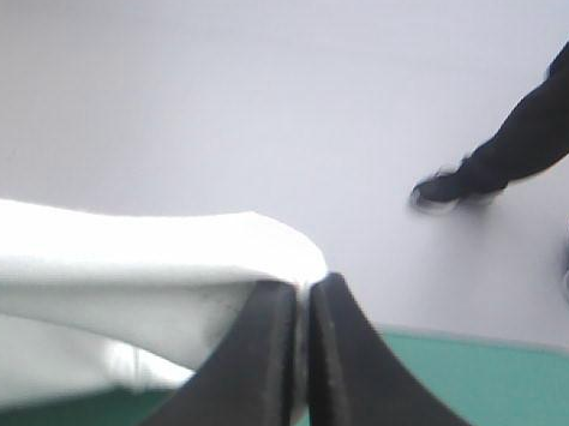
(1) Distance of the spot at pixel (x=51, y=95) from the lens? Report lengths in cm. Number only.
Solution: 139.3
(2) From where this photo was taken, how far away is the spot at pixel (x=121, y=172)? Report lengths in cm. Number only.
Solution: 125.1
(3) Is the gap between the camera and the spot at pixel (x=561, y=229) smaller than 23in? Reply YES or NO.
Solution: NO
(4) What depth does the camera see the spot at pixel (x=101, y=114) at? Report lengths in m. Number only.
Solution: 1.370
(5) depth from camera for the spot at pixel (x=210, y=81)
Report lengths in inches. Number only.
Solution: 58.7
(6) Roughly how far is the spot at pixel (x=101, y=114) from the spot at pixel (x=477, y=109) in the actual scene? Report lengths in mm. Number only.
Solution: 940
